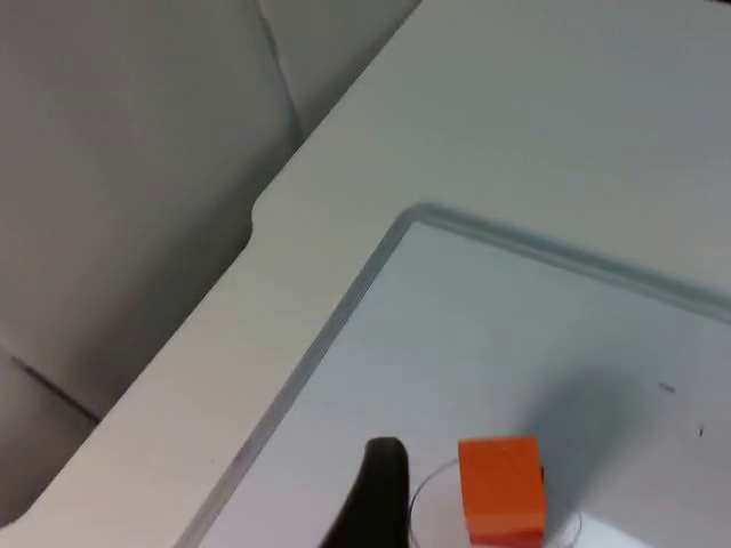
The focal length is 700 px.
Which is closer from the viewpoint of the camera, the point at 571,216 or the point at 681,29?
the point at 571,216

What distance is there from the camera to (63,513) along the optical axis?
59.5 cm

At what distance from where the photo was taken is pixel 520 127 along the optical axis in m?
0.748

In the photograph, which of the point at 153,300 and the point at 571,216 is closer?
the point at 571,216

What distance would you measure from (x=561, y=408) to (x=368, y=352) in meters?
0.169

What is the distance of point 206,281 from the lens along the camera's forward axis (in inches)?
31.45

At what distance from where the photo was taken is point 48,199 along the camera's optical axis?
578 mm

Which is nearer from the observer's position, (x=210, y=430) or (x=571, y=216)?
(x=210, y=430)

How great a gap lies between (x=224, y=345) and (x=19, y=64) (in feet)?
0.941

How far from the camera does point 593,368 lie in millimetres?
572

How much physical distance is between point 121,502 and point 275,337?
19.0 cm

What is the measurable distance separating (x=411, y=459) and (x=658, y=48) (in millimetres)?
537

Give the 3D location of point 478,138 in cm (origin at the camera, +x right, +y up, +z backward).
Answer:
(11.7, 15.9, -74.9)

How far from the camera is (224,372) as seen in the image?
64.1 centimetres

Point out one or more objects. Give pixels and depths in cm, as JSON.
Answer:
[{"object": "orange cube", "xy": [499, 485], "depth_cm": 43.2}]

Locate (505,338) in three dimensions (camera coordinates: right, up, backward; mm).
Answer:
(118, -44, -601)

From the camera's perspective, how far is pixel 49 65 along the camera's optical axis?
0.527 m

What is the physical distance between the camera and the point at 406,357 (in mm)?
607
